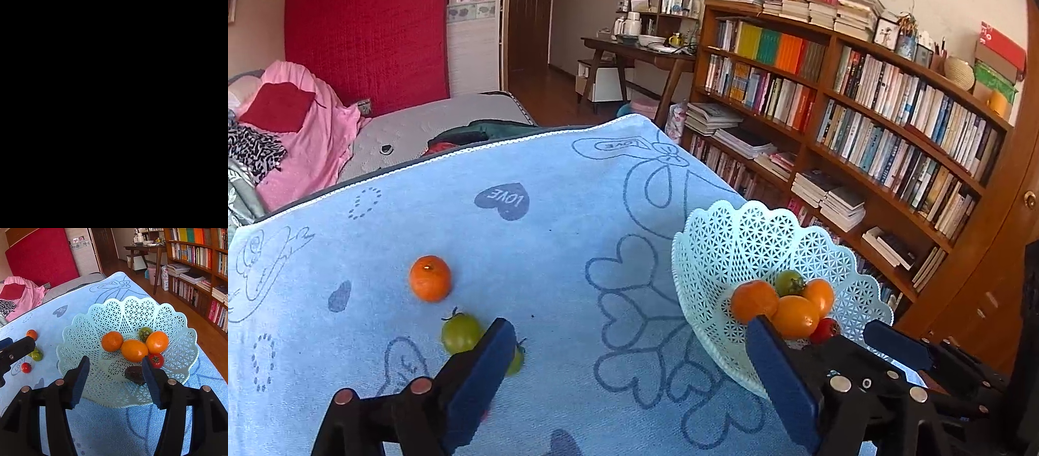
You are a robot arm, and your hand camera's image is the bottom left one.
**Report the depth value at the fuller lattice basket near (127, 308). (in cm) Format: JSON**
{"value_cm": 26.4}

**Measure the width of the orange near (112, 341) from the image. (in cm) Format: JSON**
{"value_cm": 3.9}

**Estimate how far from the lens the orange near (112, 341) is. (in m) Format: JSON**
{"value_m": 0.199}

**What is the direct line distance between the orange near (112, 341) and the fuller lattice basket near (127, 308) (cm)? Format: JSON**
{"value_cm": 9.6}

